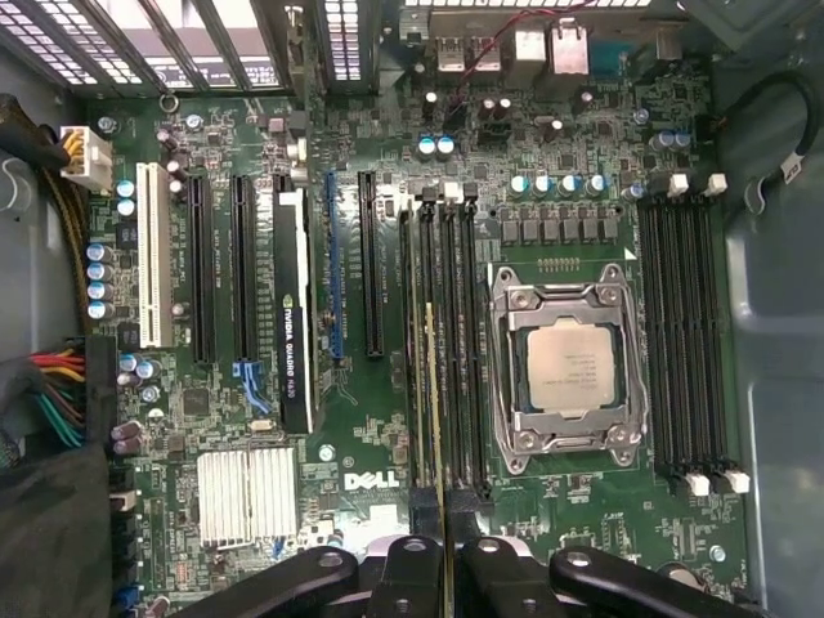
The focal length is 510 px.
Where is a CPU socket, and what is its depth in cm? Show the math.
Pixel: (568, 385)
Opposite edges: (561, 284), (573, 450)
Span in pixels = √((573 − 561)² + (450 − 284)²) = 166 px
Actual span ≈ 8.2 cm
Distance from the camera = focal length × actual span / span in pixels = 510 × 8.2 / 166 = 25.2 cm
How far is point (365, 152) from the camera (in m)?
0.256
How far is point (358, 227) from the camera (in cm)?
25.3
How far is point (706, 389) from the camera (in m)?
0.261
